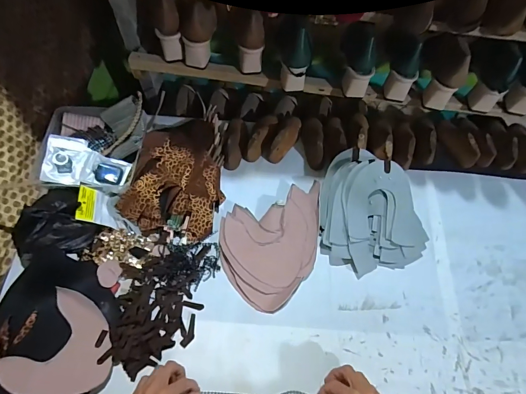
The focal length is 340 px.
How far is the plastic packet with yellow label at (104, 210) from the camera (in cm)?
65.5
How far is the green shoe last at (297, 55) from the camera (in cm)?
67.2
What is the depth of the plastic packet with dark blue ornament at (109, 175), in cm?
70.0
